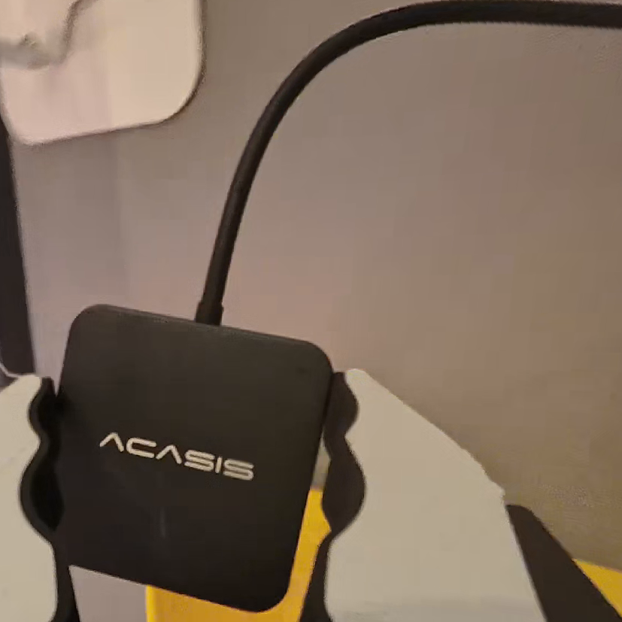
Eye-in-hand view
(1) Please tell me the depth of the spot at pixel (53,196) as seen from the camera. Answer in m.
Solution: The spot at pixel (53,196) sits about 0.431 m away.
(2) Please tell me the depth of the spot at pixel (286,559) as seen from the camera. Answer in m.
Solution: The spot at pixel (286,559) sits about 0.126 m away.
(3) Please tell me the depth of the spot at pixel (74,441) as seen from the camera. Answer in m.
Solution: The spot at pixel (74,441) sits about 0.125 m away.
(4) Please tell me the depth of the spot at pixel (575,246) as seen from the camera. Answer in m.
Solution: The spot at pixel (575,246) sits about 0.302 m away.
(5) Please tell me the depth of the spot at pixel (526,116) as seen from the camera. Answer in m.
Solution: The spot at pixel (526,116) sits about 0.304 m away.
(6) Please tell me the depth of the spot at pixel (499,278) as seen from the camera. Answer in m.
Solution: The spot at pixel (499,278) sits about 0.317 m away.
